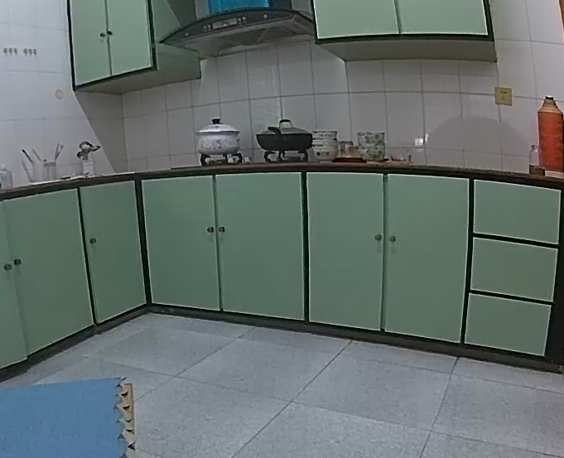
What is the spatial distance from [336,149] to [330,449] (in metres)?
1.40

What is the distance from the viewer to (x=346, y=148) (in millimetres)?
2343

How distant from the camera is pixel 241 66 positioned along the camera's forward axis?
2.90 m

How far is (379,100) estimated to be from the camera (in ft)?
8.54

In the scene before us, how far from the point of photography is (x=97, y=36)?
9.054ft

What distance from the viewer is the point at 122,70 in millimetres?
2717

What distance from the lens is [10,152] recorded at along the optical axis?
2.47 metres

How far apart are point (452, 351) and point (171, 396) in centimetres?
119.8

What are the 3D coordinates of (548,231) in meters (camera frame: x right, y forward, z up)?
(1.061, 1.837, 0.056)

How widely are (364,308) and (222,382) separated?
2.454 ft

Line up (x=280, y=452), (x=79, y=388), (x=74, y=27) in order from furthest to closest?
1. (x=74, y=27)
2. (x=280, y=452)
3. (x=79, y=388)

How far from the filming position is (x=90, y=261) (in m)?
2.32

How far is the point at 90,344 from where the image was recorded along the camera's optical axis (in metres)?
2.23

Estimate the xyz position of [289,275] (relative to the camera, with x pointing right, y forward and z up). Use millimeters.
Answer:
(34, 2352, -213)

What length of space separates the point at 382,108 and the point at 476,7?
0.82 metres

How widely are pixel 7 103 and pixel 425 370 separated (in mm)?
2455

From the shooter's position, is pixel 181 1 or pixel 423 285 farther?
pixel 181 1

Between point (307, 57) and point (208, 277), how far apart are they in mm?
1339

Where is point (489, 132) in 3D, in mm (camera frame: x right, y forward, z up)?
(1039, 2392, 533)

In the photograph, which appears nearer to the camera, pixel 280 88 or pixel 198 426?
pixel 198 426

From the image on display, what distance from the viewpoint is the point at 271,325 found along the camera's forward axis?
2.44 m

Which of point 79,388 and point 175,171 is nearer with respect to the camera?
point 79,388

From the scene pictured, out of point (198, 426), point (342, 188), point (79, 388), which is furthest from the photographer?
point (342, 188)
